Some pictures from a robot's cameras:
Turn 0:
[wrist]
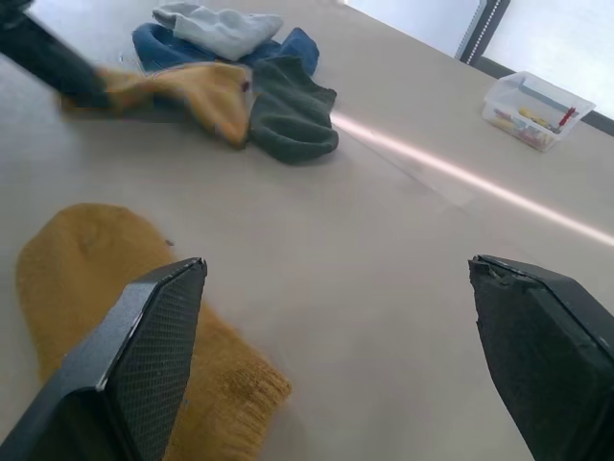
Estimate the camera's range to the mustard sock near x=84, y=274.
17.5 cm.
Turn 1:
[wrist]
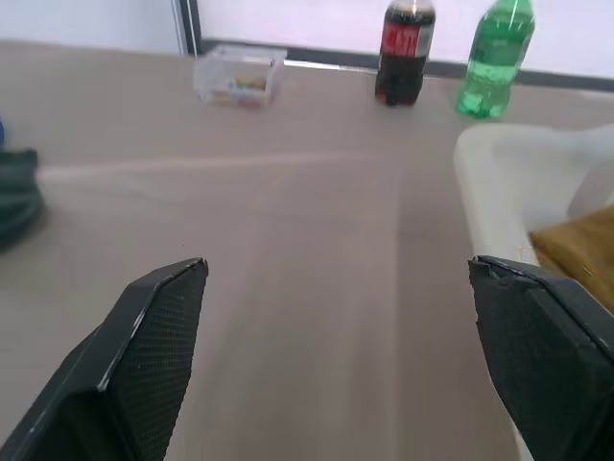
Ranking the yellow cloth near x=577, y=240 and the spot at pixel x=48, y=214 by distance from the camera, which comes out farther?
The spot at pixel x=48, y=214.
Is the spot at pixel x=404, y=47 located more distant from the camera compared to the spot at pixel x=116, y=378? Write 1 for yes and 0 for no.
1
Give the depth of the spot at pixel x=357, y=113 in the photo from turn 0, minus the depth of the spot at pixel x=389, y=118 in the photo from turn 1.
-9.0 cm.
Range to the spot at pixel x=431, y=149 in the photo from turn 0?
37.5 cm.
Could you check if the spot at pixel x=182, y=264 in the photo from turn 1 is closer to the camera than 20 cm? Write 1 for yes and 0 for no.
1
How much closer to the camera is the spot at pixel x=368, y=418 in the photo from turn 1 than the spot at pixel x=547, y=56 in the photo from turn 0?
48.9 cm.
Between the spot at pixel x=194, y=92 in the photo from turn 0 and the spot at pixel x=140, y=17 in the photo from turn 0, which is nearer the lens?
The spot at pixel x=194, y=92 in the photo from turn 0.
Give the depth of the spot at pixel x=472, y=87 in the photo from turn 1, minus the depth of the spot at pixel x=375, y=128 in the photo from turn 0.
7.8 cm.
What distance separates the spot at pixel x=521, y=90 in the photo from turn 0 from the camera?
48.5 cm.
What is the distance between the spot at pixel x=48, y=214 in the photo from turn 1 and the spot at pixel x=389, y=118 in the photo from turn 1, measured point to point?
39.0 cm.
